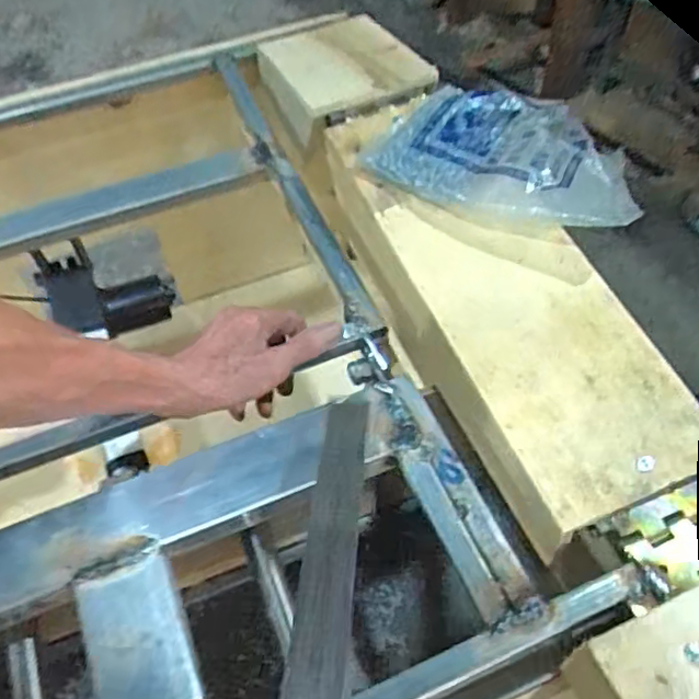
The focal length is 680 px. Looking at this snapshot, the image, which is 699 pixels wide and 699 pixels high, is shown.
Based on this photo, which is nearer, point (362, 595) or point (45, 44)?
point (362, 595)

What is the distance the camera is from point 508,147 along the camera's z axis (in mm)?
584

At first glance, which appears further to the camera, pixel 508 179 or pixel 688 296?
pixel 688 296

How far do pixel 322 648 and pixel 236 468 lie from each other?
0.520 feet

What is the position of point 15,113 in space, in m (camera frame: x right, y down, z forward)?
(-0.389, -0.275, 0.798)

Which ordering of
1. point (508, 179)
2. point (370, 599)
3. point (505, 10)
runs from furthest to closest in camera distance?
point (505, 10)
point (370, 599)
point (508, 179)

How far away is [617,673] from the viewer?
407 mm

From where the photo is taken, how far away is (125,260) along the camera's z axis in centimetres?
117.4

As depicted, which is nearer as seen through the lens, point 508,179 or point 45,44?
point 508,179

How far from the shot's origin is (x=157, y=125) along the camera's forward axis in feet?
2.756

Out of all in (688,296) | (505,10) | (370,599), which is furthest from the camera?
(505,10)

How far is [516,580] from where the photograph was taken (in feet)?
1.487

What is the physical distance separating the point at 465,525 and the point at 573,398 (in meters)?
0.121

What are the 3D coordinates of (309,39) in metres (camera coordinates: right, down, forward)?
(-0.047, -0.367, 0.812)

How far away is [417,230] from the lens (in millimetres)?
590

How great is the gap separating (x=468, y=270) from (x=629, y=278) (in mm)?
667

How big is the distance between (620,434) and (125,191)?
0.507m

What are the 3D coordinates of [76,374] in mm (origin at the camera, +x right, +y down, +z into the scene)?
(-160, 14, 402)

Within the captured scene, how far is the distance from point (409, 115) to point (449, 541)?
15.22 inches

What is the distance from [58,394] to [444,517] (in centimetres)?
26.8

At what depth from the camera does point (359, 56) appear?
2.621ft

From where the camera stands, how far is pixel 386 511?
0.920 m

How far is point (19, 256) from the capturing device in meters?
0.717
